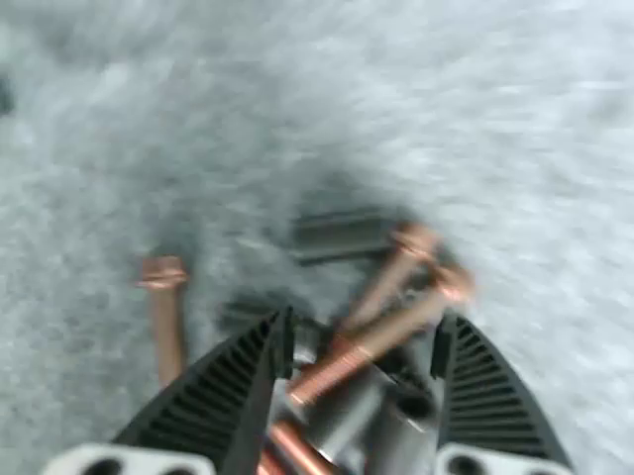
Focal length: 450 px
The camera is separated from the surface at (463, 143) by 7in.
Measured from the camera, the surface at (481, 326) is 6in away.
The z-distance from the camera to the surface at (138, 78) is 7in.
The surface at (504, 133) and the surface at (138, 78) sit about 5in from each other.
